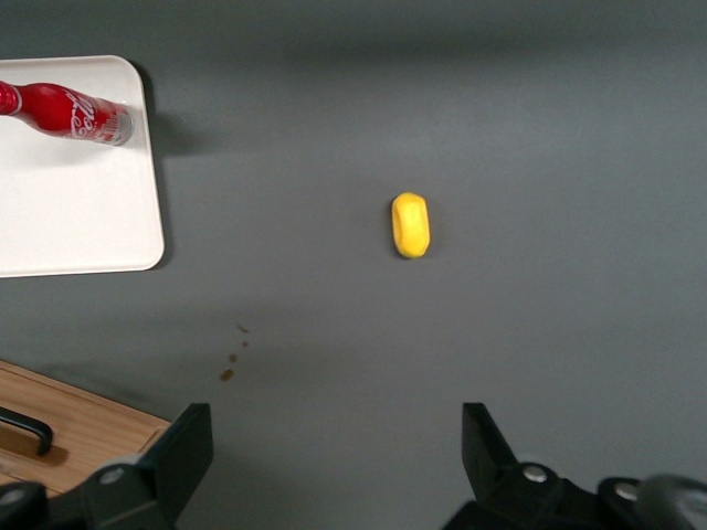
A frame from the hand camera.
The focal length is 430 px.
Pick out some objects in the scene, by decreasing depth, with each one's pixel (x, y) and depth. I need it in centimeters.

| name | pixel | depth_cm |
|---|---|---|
| white tray | [67, 207] | 55.3 |
| wooden drawer box | [90, 431] | 53.7 |
| yellow soap bar | [410, 219] | 51.8 |
| red coca-cola bottle | [53, 109] | 40.6 |

